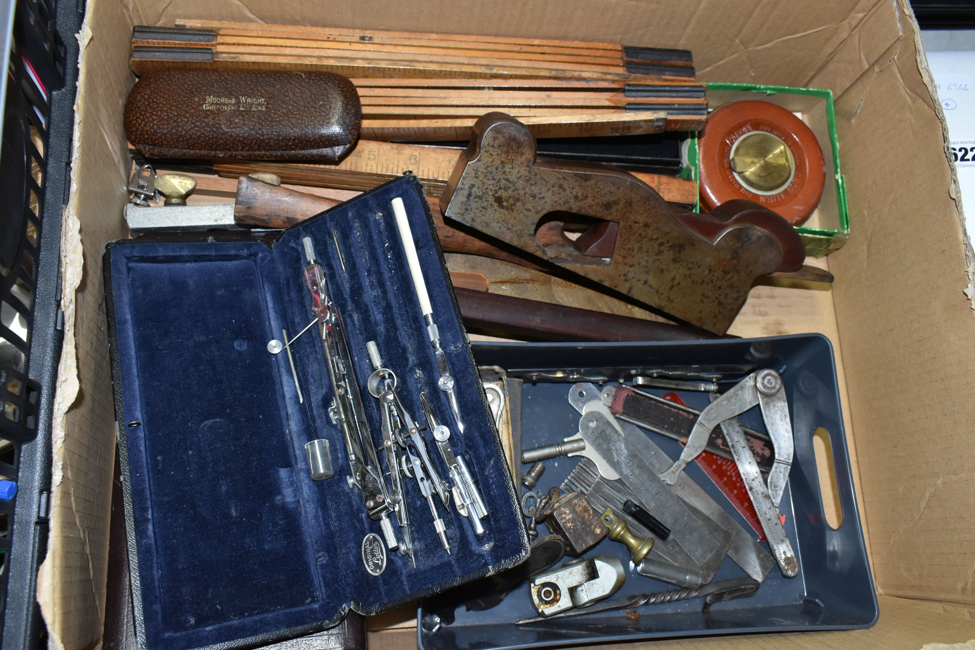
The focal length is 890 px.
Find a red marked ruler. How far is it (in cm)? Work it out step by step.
Location: (725, 479)
Endpoints: (669, 394), (764, 540)
Apparent size = √((764 − 669)² + (540 − 394)²) = 174 px
Real size ≈ 9.4 cm
Distance from the camera = focal length × real size / apparent size = 890 × 9.4 / 174 = 48.1 cm
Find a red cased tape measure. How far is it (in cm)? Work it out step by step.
Location: (761, 160)
Endpoints: (704, 132), (822, 190)
Apparent size = √((822 − 704)² + (190 − 132)²) = 131 px
Real size ≈ 7.5 cm
Distance from the camera = focal length × real size / apparent size = 890 × 7.5 / 131 = 51.0 cm
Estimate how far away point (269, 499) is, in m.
0.40
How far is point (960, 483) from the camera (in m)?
0.42
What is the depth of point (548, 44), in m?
0.48
